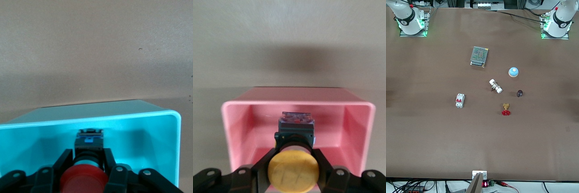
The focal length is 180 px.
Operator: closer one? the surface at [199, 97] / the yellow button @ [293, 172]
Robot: The yellow button @ [293, 172]
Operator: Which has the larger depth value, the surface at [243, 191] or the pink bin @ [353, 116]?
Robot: The pink bin @ [353, 116]
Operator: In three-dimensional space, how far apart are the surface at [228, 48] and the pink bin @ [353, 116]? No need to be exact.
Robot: ~174 millimetres
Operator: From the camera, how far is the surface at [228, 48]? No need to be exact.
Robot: ~219 millimetres
